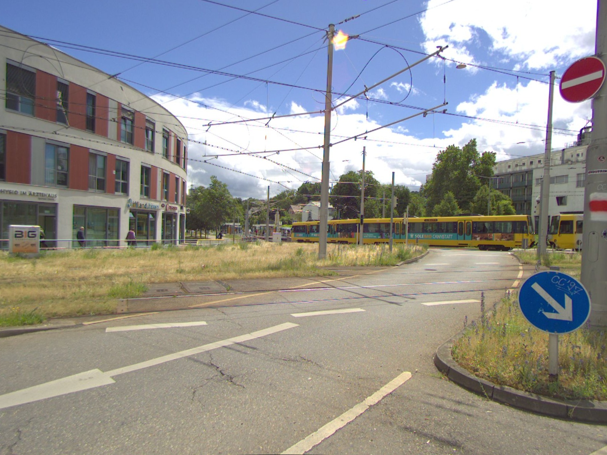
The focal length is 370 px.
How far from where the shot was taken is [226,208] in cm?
4411

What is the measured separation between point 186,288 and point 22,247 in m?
12.2

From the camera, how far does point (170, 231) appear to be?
127 ft

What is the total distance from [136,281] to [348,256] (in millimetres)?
9564

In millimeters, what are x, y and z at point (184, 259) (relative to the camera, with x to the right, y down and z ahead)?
(-4823, 1272, 14970)

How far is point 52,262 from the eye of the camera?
12.8 m

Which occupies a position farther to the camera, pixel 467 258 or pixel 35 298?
pixel 467 258

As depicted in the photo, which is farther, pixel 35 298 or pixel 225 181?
pixel 225 181

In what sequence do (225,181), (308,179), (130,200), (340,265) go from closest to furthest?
(340,265)
(130,200)
(308,179)
(225,181)

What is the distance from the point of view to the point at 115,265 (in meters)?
12.6

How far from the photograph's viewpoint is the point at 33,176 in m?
22.4

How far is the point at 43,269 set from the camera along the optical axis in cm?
1157

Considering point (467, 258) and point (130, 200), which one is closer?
point (467, 258)

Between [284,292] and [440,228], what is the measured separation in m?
37.1

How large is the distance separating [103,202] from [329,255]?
65.7ft

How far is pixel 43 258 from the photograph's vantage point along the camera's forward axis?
14.9 m

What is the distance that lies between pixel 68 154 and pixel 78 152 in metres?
0.74

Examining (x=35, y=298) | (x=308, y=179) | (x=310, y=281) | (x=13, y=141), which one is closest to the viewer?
(x=35, y=298)

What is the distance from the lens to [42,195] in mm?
22904

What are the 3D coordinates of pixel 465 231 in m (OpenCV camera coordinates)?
(16.98, 0.46, 40.16)

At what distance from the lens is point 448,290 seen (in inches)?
371

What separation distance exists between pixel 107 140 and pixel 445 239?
1342 inches

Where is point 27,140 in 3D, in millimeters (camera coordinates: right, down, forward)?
(-16821, -5101, 22028)
